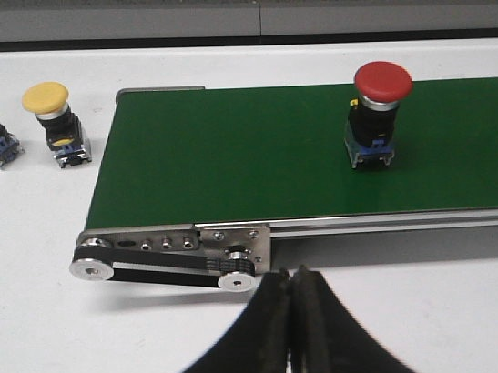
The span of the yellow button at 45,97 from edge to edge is 3.8 centimetres.
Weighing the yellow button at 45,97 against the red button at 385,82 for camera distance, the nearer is the red button.
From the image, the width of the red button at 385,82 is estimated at 3.7 centimetres.
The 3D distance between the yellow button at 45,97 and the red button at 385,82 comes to 29.1 centimetres.
